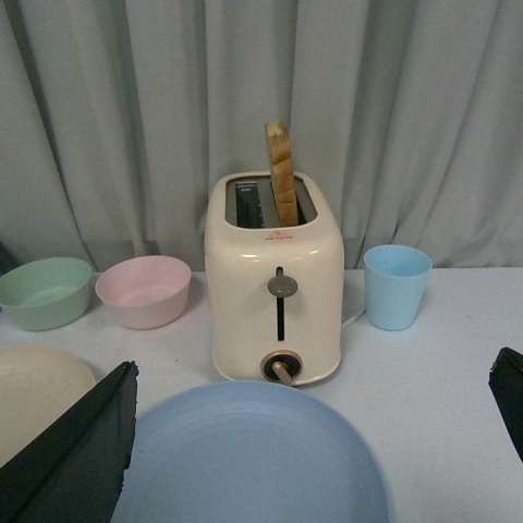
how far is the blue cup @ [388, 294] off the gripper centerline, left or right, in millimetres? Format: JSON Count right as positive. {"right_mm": 132}
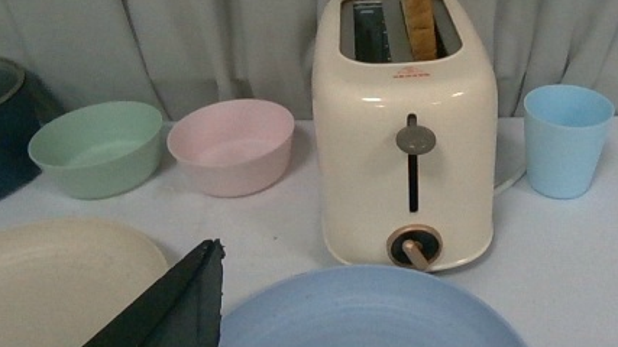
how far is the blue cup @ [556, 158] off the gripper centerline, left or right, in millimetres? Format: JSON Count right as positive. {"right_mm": 133}
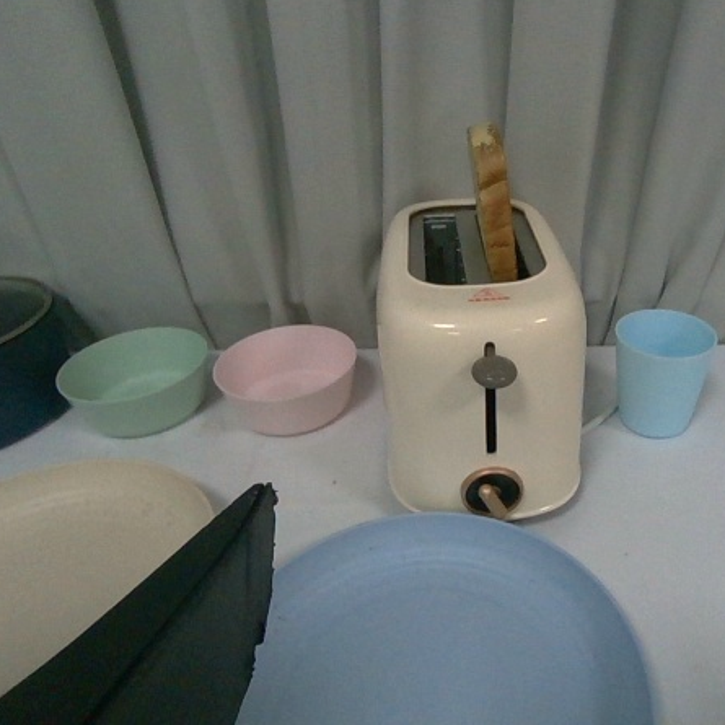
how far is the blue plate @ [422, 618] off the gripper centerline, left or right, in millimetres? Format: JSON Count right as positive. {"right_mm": -31}
